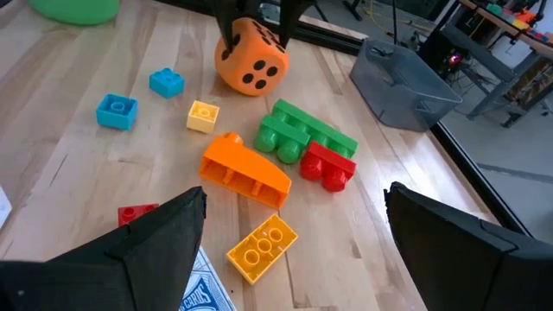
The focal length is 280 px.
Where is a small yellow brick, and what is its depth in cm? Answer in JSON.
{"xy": [202, 115], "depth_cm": 33.6}
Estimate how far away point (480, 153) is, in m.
2.591
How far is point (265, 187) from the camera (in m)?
0.305
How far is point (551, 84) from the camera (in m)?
2.828
